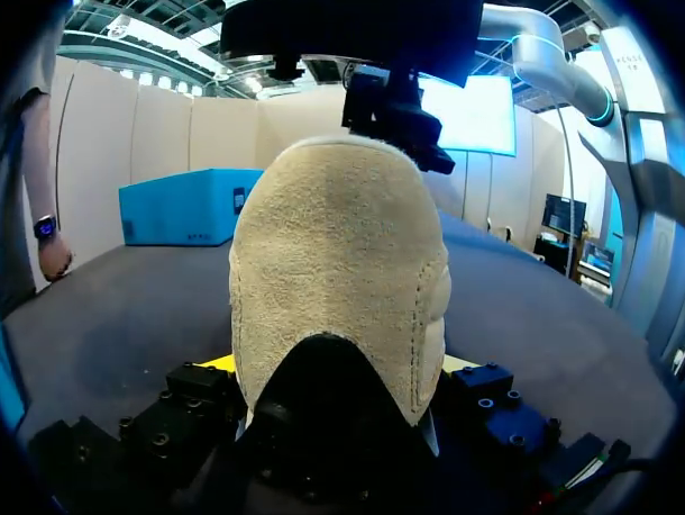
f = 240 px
Which is further off, the point at (258, 156) or the point at (241, 344)?
My answer is the point at (258, 156).
Please give distance of the point at (241, 344) from the point at (499, 231).
Roughly 2.22 meters.
how much farther is the point at (328, 124) compared to the point at (504, 173)
0.39 meters farther.
Pick the nearer of the point at (335, 324) and the point at (499, 231).
That would be the point at (335, 324).
What's the z-distance of the point at (244, 355) from the camera?
It's about 0.07 meters away.
What's the straight distance from the point at (504, 173) over to the point at (328, 124)?
Just about 1.85 meters.
What is the Euclidean distance between the point at (258, 156) and the point at (335, 324)?
Just about 2.93 meters.
